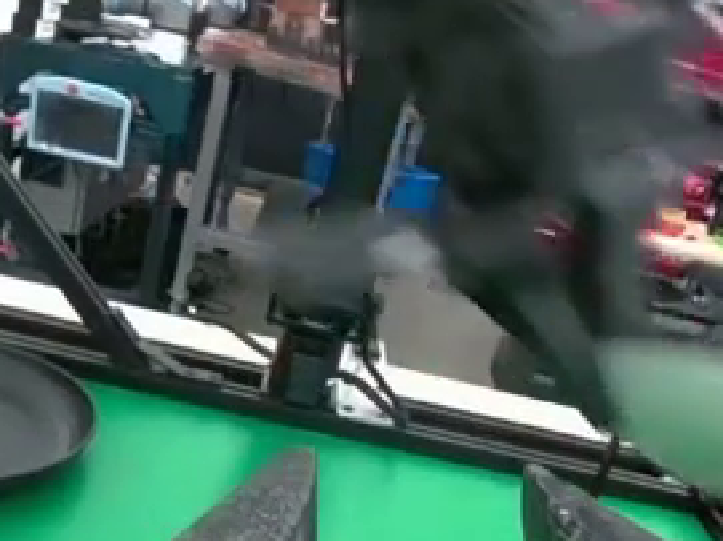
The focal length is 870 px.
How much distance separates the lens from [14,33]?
2.401m

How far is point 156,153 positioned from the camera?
2.579 metres

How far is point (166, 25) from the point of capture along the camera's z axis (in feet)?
8.117

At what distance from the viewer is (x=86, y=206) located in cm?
259.6

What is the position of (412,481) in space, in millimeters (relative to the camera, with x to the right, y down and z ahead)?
(38, 159, 643)

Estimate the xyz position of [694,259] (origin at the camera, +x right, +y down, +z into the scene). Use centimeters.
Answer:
(105.2, -3.0, 278.0)

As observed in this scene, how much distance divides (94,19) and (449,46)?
97.81 inches

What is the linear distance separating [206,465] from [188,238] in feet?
7.336

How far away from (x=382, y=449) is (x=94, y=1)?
2.438 meters

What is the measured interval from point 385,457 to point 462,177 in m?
0.424

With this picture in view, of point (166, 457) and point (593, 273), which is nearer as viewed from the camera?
point (593, 273)

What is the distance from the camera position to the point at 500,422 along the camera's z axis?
752mm

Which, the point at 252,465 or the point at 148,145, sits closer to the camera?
the point at 252,465

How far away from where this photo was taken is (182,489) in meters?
0.549

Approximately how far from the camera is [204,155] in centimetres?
263.8

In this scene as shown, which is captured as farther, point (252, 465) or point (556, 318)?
point (252, 465)

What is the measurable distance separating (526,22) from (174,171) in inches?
99.91

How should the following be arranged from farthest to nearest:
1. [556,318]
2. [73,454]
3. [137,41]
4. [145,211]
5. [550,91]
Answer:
[145,211] > [137,41] > [73,454] > [556,318] > [550,91]

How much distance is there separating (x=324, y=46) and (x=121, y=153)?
29.34 inches

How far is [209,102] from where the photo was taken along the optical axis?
261.5 cm

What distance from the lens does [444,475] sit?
66.2 centimetres

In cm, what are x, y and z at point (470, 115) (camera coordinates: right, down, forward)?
(3.4, -4.8, 27.6)

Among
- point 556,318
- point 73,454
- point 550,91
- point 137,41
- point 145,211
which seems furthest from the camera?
point 145,211
